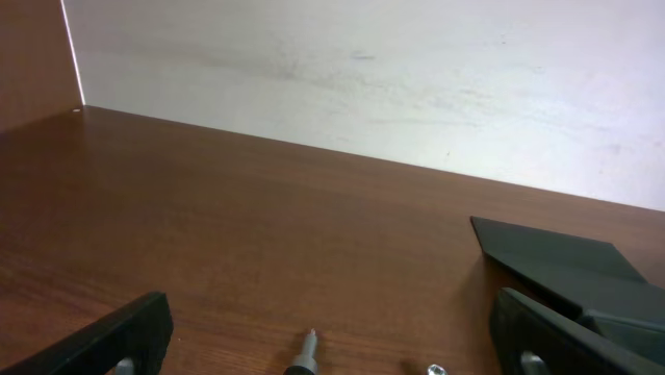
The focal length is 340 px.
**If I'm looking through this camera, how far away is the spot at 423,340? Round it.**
30 cm

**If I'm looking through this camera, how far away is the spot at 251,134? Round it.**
64 cm

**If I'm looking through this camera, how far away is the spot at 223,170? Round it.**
51 cm

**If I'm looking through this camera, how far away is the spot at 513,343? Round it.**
8 cm

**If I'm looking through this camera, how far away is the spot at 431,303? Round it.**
34 cm

